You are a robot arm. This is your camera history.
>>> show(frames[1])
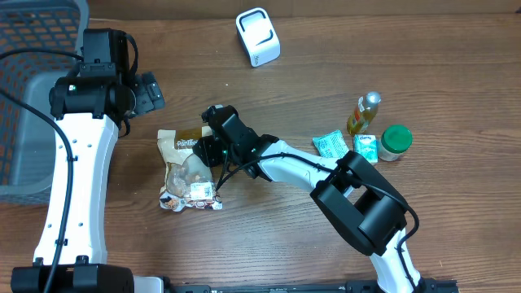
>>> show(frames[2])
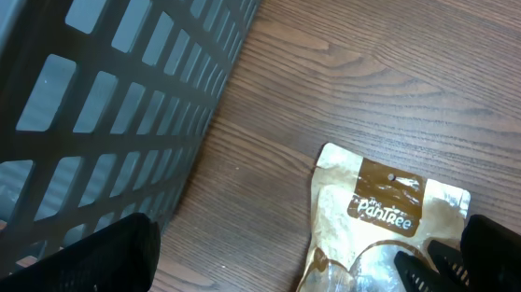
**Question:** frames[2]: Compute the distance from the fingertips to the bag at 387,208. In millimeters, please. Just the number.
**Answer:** 228

